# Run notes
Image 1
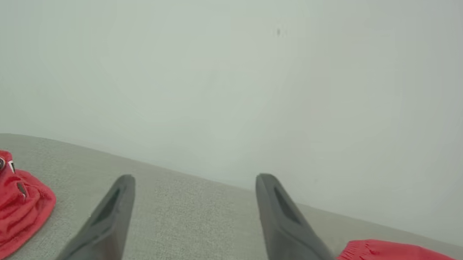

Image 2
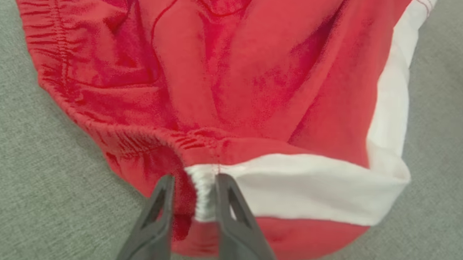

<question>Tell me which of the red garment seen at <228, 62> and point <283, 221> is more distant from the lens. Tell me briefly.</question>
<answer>The red garment seen at <228, 62>, I'd say.</answer>
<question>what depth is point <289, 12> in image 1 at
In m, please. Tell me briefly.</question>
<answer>Maybe 0.60 metres.</answer>
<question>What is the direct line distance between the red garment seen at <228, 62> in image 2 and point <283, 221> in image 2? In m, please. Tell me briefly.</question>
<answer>That's roughly 0.09 metres.</answer>
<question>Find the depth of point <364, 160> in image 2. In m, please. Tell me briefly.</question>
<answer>Somewhere near 0.16 metres.</answer>
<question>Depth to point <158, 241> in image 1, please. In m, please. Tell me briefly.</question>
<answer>I'd say 0.29 metres.</answer>
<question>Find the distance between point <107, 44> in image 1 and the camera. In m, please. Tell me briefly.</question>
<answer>Maybe 0.59 metres.</answer>
